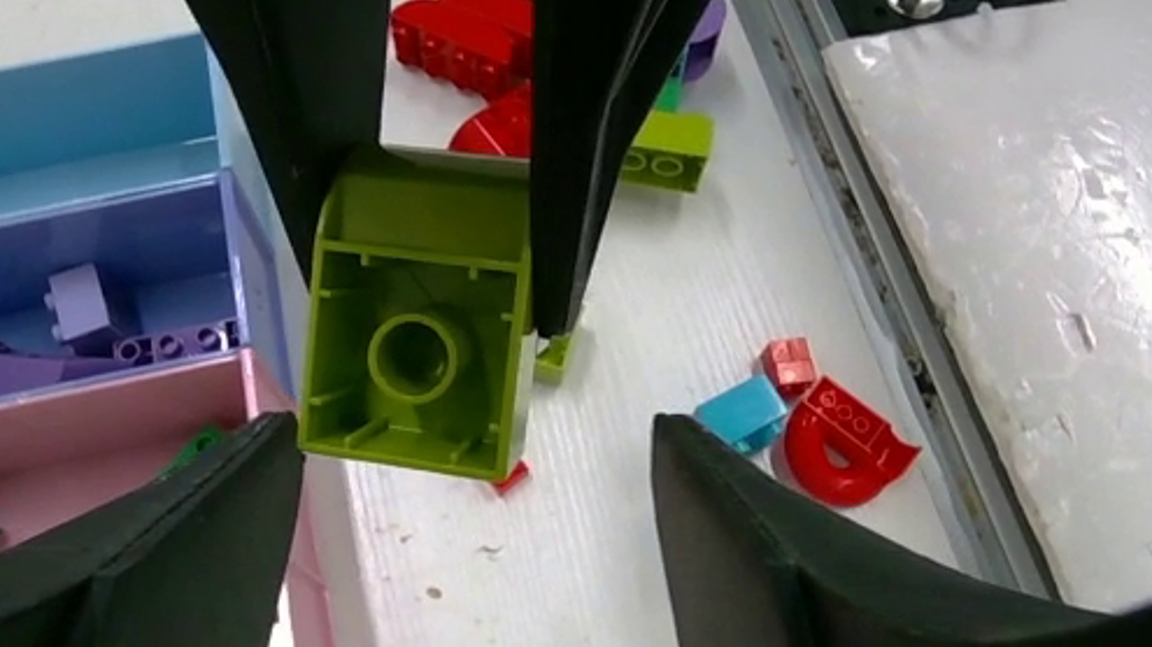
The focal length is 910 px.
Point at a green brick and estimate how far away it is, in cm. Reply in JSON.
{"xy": [417, 380], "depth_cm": 13.7}
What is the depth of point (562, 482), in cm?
37.6
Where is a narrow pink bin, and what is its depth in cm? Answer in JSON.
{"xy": [24, 466], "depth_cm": 37.0}
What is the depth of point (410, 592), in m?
0.360
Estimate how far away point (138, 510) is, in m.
0.101
